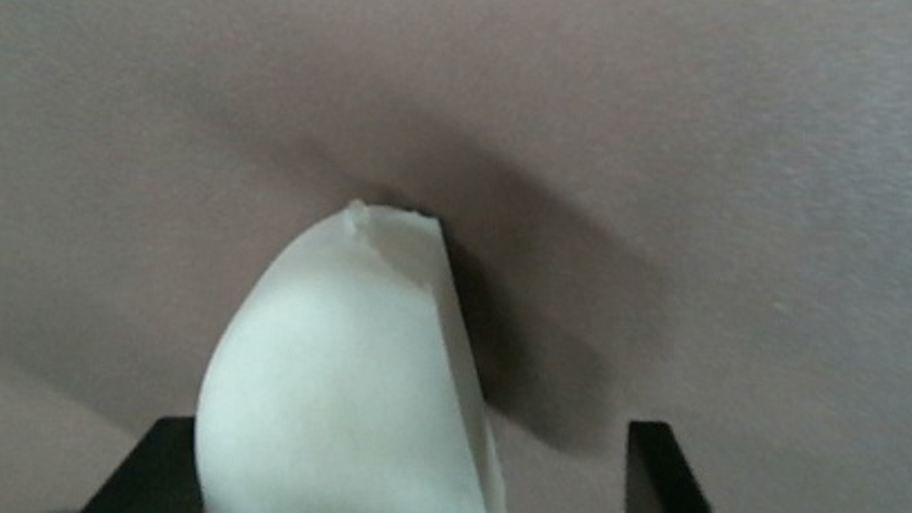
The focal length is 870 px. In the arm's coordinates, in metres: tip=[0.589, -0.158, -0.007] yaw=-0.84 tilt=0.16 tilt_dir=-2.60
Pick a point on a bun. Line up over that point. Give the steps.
Bun: pixel (348, 460)
Spot straight below the gripper: (412, 483)
Error right in the image ≈ -0.004 m
Error up in the image ≈ 0.030 m
Image right, in the arm's axes = (cos(yaw), sin(yaw)) = (cos(-0.84), sin(-0.84)) = (0.667, -0.745)
Image up, in the arm's axes = (-sin(yaw), cos(yaw)) = (0.745, 0.667)
Move = error right × image right + error up × image up = -0.004 × (0.667, -0.745) + 0.030 × (0.745, 0.667) = (0.020, 0.023) m
Target = tip + move = (0.589, -0.158) + (0.020, 0.023) = (0.609, -0.135) m
Distance to move = √(0.020² + 0.023²) = 0.030 m
Lined up already (within 0.02 m)? 0.030 ≥ 0.02, so no
